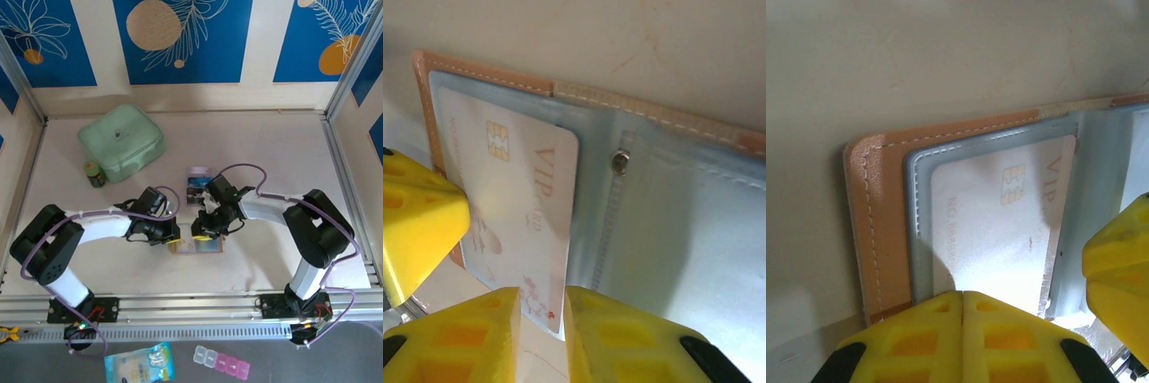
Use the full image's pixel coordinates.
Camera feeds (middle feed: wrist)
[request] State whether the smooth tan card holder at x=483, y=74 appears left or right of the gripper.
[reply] left
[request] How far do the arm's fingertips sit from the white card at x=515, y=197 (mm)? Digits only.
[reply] 33
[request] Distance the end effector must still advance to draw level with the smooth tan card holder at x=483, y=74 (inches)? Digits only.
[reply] 1.2
